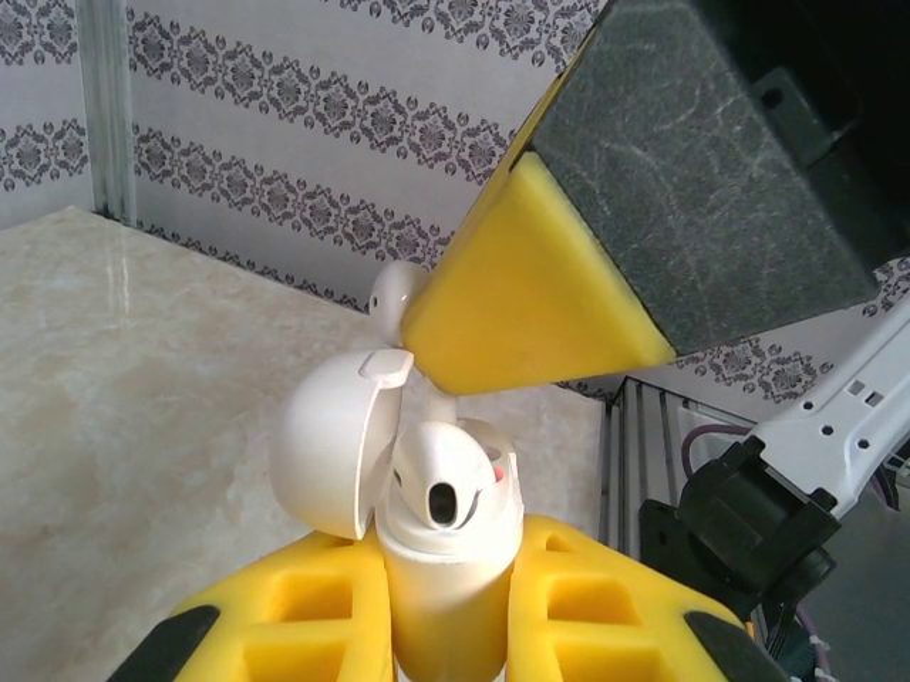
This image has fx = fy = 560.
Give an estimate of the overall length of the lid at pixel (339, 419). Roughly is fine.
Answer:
Looks like 1 in.
